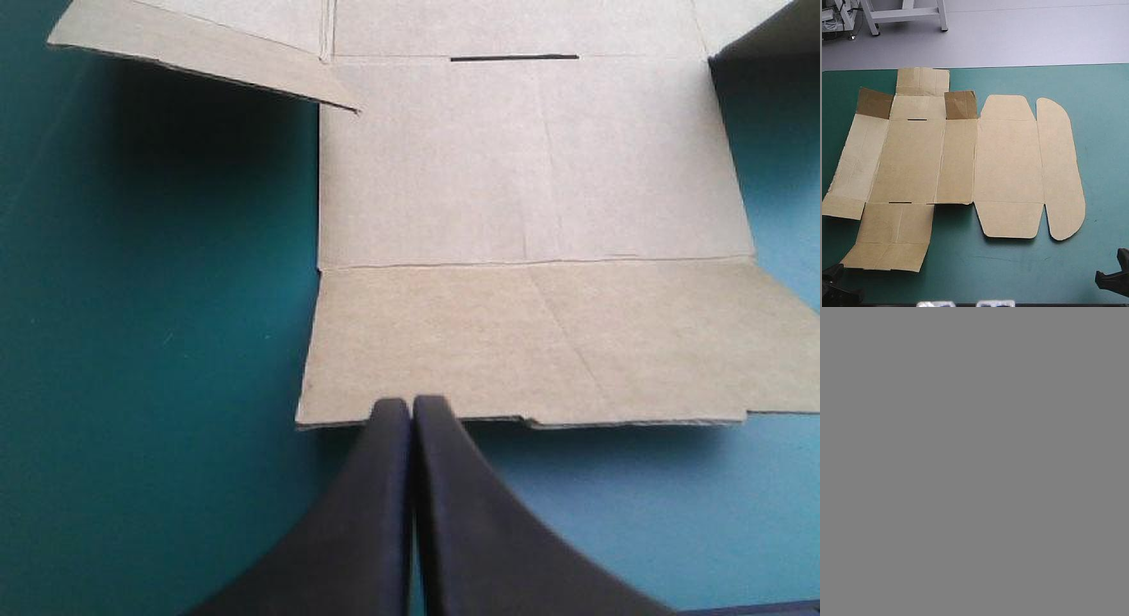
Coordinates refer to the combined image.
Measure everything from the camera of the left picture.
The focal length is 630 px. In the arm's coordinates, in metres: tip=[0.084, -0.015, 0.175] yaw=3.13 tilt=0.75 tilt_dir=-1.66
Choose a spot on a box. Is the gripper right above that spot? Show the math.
Box: pixel (538, 167)
Where the gripper would land: (393, 482)
Error right in the picture ≈ 0.061 m
Error up in the picture ≈ 0.117 m
Picture right, in the arm's axes = (cos(yaw), sin(yaw)) = (cos(3.13), sin(3.13)) = (-1.000, 0.012)
Picture up, in the arm's axes = (-sin(yaw), cos(yaw)) = (-0.012, -1.000)
Move = error right × picture right + error up × picture up = 0.061 × (-1.000, 0.012) + 0.117 × (-0.012, -1.000) = (-0.062, -0.116) m
Target = tip + move = (0.084, -0.015) + (-0.062, -0.116) = (0.022, -0.131) m
Distance to move = √((-0.062)² + (-0.116)²) = 0.132 m
Lined up (within 0.02 m)? 0.132 ≥ 0.02, so no
